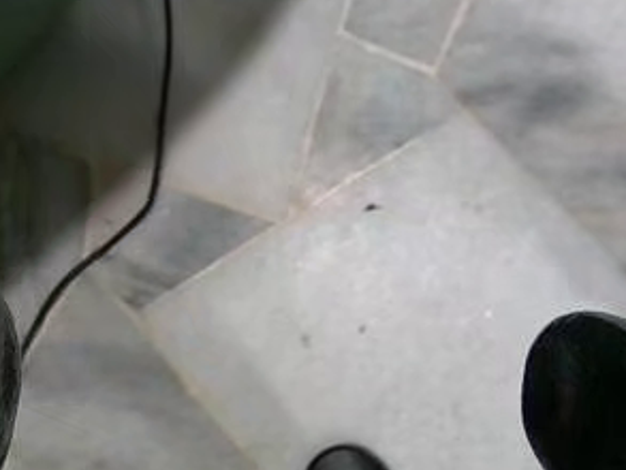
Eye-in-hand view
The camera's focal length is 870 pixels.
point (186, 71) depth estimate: 25.8 in
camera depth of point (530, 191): 25.2 in
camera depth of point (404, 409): 24.5 in
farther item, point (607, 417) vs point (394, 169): point (394, 169)
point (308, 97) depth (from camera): 25.7 in
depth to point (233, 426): 24.6 in
